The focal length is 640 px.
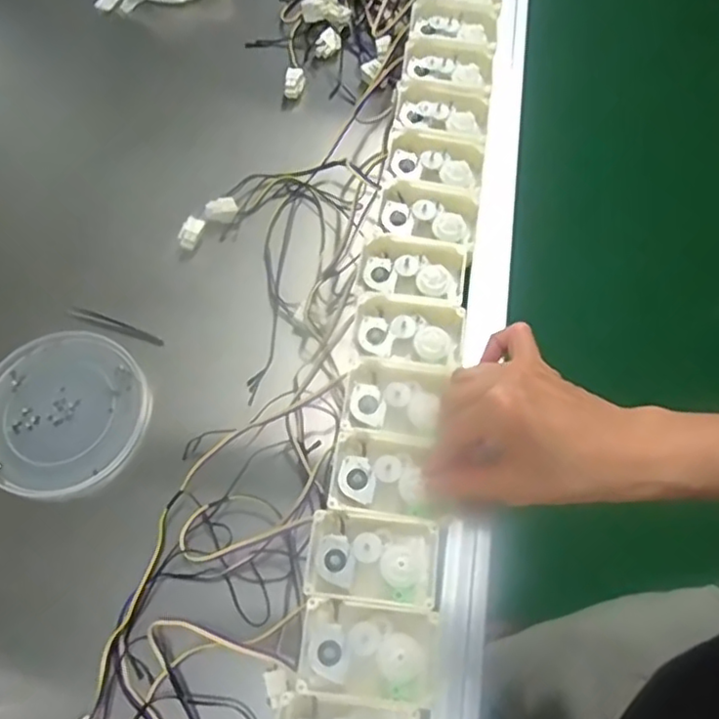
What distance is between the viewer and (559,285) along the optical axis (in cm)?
77.1

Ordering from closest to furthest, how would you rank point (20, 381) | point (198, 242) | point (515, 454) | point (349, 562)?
point (515, 454) → point (349, 562) → point (20, 381) → point (198, 242)

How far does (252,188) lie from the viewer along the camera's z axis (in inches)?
28.54

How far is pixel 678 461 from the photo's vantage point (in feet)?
1.10

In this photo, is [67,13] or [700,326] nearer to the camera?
[700,326]

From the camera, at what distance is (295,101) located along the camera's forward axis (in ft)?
2.56

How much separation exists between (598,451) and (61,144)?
126.9 cm

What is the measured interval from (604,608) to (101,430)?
1.610 ft

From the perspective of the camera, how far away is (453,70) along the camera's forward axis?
1.880ft

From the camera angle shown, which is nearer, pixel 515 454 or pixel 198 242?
pixel 515 454

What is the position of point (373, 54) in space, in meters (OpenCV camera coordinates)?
(0.018, -0.380, 0.799)

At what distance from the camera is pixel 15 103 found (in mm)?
1198

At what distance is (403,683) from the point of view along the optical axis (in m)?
0.37

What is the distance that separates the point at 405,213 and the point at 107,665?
0.42 metres

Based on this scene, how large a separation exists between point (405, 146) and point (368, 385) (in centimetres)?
22.1

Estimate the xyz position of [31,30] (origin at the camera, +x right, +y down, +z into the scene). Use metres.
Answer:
(-0.602, -0.604, 1.179)

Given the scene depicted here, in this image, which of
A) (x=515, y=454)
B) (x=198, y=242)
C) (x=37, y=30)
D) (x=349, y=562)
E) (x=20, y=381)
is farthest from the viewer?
(x=37, y=30)

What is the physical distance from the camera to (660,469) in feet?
1.10

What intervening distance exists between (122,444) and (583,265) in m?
0.54

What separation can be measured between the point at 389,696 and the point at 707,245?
1.789 ft

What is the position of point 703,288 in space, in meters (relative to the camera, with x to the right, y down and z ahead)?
(0.367, -0.075, 0.684)

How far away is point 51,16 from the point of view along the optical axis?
1.18m

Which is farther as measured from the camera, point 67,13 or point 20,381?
point 67,13
